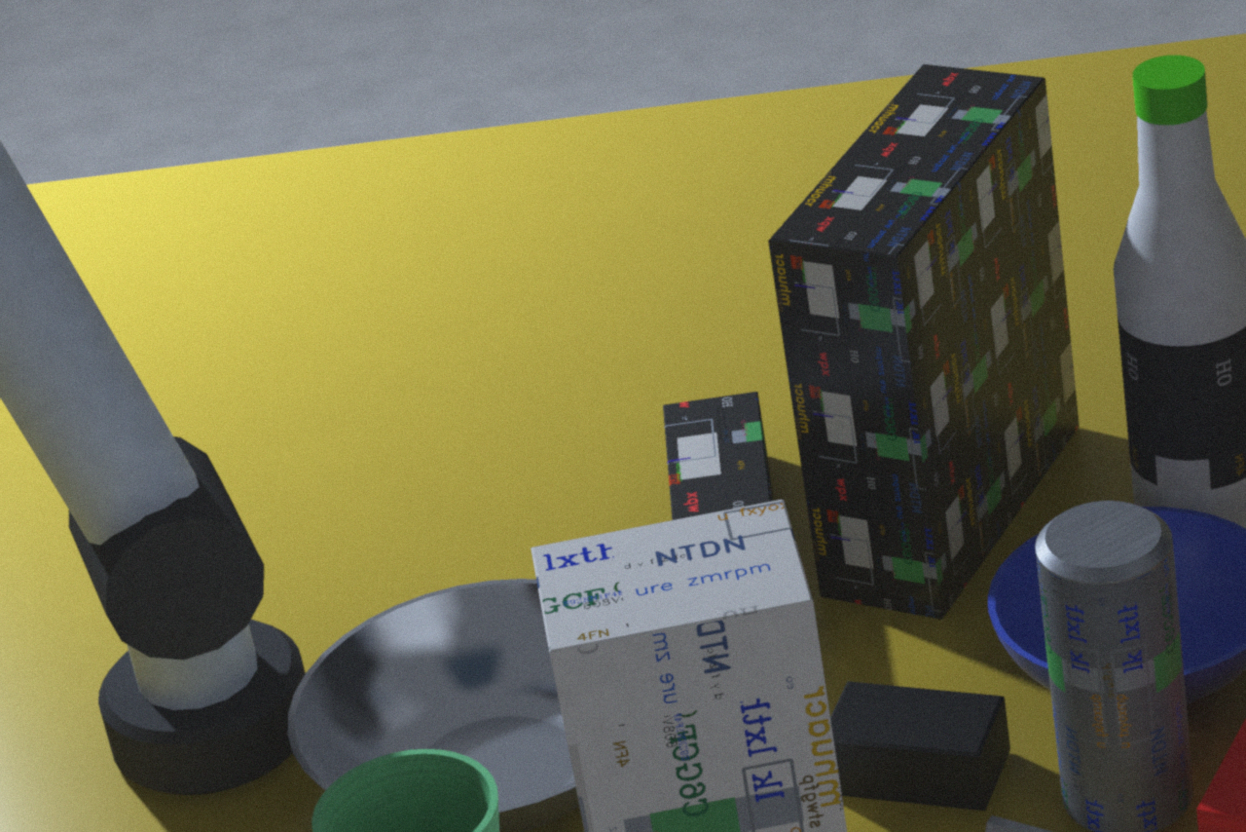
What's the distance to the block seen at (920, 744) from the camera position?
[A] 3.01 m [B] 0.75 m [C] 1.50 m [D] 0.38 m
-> C
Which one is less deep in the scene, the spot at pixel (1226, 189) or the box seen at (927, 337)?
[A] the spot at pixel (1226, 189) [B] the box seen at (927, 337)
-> B
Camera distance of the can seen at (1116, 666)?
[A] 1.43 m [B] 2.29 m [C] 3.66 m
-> A
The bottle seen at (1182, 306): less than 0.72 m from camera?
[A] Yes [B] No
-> B
